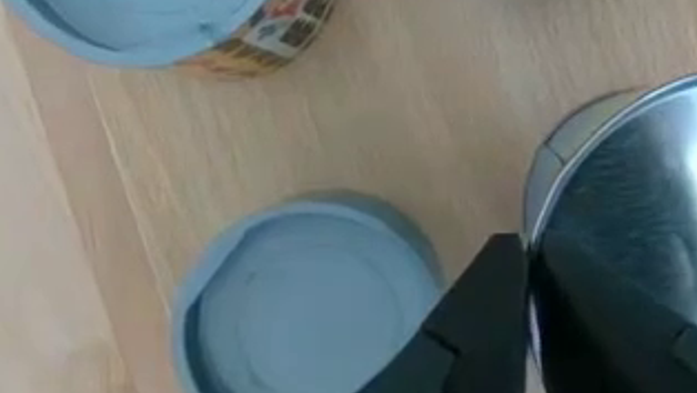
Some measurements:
Query: Distance from the spot at <573, 391> to the spot at <627, 380>, in cm?
Result: 1.6 centimetres.
Query: How far does the spot at <351, 358> sit from the spot at <467, 65>, in cm?
Result: 8.3 centimetres.
Query: Let me know the depth of the spot at <378, 316>. Give it in cm.
Result: 17.9 centimetres.
Query: The spot at <573, 391> — depth, in cm?
Result: 7.7 centimetres.
Query: How much further from the camera does the spot at <571, 183> appear to be than the spot at <627, 380>, in cm?
Result: 4.6 centimetres.
Query: Camera distance of the spot at <467, 65>, in cm?
Result: 19.5 centimetres.
